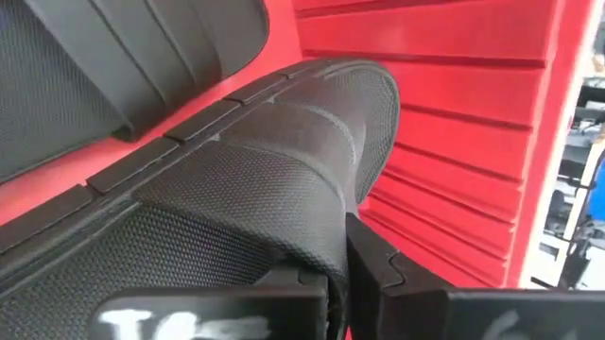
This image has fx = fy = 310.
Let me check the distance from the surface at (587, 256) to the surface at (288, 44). 324.2cm
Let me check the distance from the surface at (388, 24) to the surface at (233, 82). 12.7cm
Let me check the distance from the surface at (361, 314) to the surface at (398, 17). 18.4cm
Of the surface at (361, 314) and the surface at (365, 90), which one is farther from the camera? The surface at (365, 90)
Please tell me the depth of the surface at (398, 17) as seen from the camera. 19.2cm
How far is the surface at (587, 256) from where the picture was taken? 243.4cm
